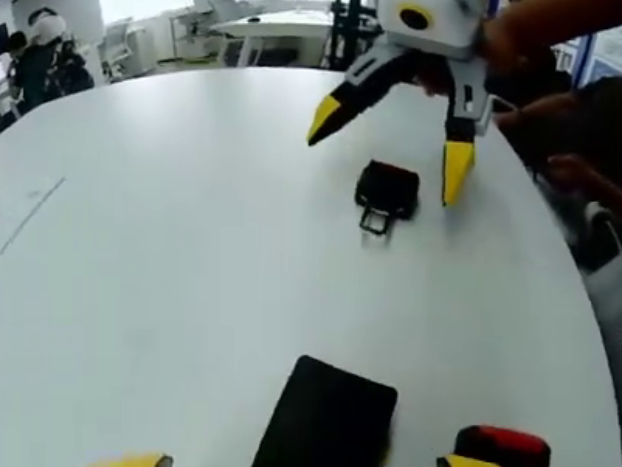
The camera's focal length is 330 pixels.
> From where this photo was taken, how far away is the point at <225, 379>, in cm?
16.4 cm.
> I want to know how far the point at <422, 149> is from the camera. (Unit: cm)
38.5 cm.
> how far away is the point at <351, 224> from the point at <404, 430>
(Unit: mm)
163 mm.
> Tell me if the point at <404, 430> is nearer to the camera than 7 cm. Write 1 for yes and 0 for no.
0
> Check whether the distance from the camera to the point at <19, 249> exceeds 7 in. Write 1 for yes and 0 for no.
1
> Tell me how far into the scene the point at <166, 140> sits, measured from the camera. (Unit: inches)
14.8 in.
